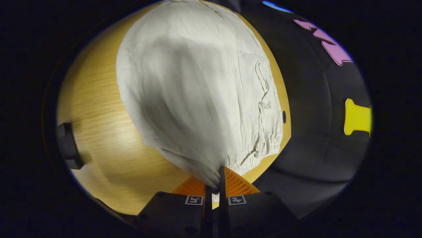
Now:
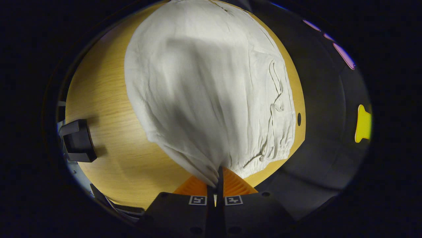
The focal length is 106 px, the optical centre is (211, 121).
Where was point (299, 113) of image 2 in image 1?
[284, 111]
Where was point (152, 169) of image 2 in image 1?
[140, 176]
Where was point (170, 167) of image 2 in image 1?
[160, 173]
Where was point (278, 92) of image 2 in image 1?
[264, 91]
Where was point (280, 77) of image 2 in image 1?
[265, 76]
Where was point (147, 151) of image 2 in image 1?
[133, 156]
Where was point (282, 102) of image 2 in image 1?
[268, 100]
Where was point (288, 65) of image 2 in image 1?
[272, 64]
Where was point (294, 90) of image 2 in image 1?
[278, 88]
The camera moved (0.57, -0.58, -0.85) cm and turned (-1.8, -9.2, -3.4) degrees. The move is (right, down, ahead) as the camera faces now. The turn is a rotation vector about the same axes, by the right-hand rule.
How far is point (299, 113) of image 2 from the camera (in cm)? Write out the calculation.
Match in image 1: (284, 111)
Lens distortion: too large to triangulate
Depth ≈ 31.3 cm
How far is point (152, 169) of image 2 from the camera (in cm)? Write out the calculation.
Match in image 1: (140, 176)
Lens distortion: too large to triangulate
Depth ≈ 11.0 cm
